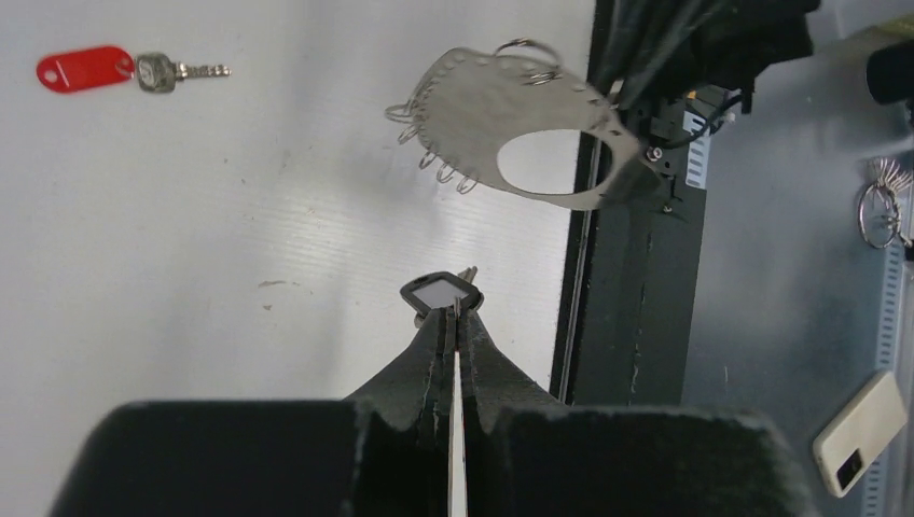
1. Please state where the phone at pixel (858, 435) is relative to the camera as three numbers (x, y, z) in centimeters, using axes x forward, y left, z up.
[55.2, -47.3, -20.7]
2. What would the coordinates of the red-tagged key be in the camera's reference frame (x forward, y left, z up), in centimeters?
[27.6, 23.0, 11.5]
